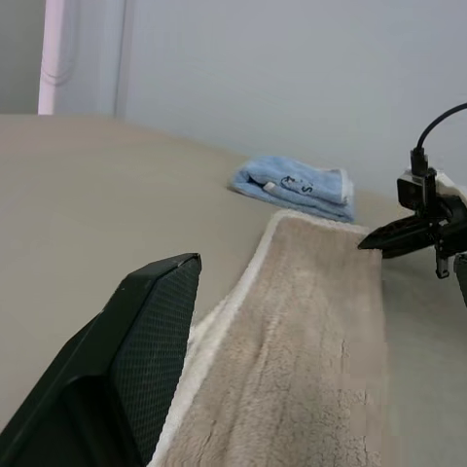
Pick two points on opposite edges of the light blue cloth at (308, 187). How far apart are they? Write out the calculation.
Actual size ≈ 15.3 cm
Opposite edges: (235, 173), (353, 197)
Size in the image = √((353 - 235)² + (197 - 173)²) = 120 px
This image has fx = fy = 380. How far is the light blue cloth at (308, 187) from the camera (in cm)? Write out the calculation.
Distance = focal length × actual size / size in the image = 380 × 15.3 / 120 = 48.5 cm
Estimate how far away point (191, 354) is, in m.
0.197
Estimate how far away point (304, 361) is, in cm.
20.9
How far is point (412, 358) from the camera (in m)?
0.237
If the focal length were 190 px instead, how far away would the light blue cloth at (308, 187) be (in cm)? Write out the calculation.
Distance = focal length × actual size / size in the image = 190 × 15.3 / 120 = 24.2 cm
